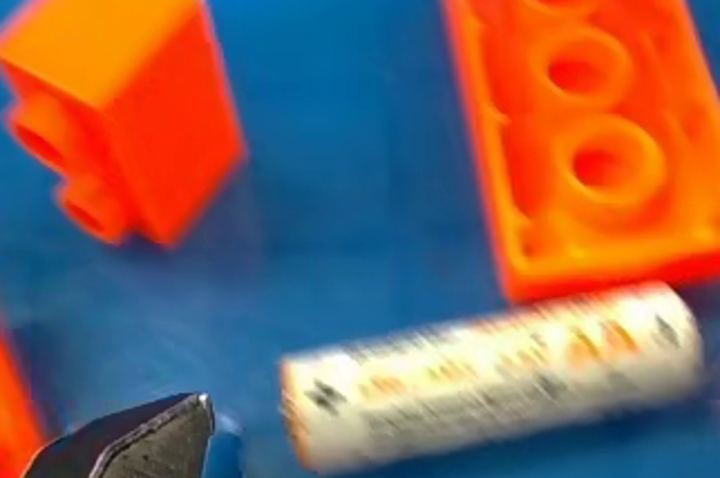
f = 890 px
The estimate for the length of the battery @ (584, 358) is 51 mm.
In reality, the battery @ (584, 358) is 14 mm wide.
The camera sees the battery @ (584, 358) at a depth of 105 mm.
